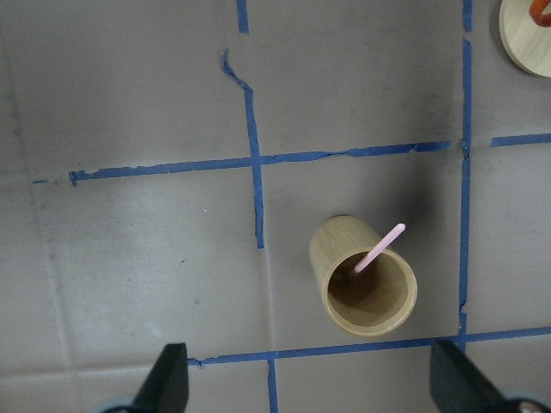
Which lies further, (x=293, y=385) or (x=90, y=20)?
(x=293, y=385)

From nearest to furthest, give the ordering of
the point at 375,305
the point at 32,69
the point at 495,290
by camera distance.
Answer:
the point at 375,305 → the point at 32,69 → the point at 495,290

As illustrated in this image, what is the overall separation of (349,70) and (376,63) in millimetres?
29

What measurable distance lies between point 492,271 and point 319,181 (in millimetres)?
237

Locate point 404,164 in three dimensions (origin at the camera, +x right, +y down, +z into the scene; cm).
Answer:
(13.9, -4.4, 44.8)

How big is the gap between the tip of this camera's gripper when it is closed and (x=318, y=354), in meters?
0.357

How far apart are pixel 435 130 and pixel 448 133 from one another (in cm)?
1.6

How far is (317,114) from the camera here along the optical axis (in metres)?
0.435

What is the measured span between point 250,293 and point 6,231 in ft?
0.945

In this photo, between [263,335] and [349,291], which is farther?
[263,335]

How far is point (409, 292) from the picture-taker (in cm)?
34.8

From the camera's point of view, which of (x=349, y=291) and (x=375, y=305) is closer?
(x=375, y=305)

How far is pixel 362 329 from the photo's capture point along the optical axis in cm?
35.1

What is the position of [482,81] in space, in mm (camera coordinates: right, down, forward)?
(220, -134, 433)

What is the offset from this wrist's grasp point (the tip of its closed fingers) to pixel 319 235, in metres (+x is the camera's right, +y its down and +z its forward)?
(0.032, -0.025, 0.276)

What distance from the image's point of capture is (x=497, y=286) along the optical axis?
480mm

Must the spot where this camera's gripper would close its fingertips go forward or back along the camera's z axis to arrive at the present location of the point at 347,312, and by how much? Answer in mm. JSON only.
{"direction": "forward", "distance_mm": 217}

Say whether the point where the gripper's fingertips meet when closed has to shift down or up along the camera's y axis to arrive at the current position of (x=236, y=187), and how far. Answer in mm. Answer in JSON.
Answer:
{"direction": "up", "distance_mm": 79}

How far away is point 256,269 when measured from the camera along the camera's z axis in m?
0.468

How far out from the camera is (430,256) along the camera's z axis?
1.544 ft

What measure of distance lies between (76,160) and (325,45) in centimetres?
29.9

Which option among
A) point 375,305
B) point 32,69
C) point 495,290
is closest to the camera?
point 375,305

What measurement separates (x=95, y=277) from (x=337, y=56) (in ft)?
1.219

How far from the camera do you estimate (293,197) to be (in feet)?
1.485

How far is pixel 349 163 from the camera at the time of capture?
44.7 centimetres

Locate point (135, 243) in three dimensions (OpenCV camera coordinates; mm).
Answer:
(-167, 45, 459)

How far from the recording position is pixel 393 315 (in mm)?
356
